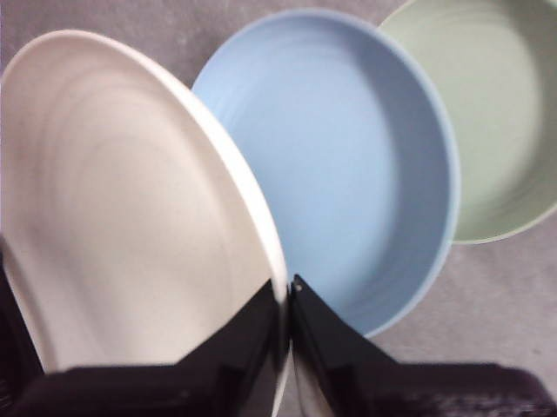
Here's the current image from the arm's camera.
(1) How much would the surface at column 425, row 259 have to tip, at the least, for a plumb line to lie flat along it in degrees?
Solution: Around 8°.
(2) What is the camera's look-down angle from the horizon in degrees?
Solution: Around 61°.
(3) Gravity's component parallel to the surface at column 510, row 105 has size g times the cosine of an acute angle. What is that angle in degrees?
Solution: Around 26°.
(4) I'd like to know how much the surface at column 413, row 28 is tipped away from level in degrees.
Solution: Around 72°.
